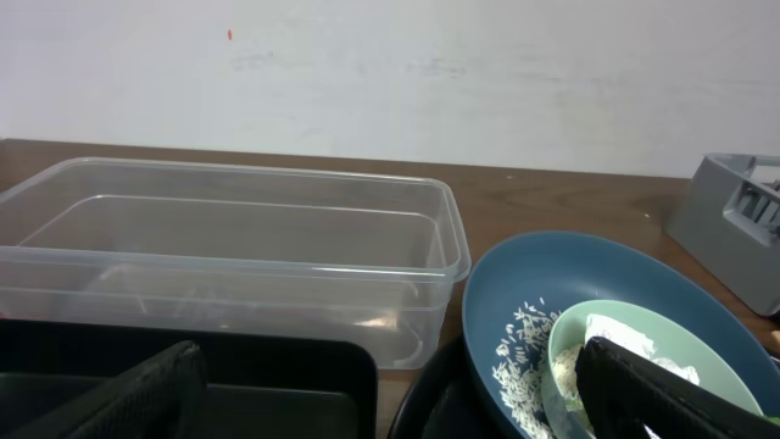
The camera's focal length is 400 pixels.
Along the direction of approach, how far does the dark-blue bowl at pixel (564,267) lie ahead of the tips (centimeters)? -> 21.2 cm.
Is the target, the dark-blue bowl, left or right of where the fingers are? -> Right.
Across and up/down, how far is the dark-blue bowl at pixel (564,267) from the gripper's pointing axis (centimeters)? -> Right: 14.5 cm / down: 11.1 cm.
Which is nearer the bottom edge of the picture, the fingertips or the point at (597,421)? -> The point at (597,421).
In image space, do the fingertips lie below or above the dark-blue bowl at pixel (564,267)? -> Below.
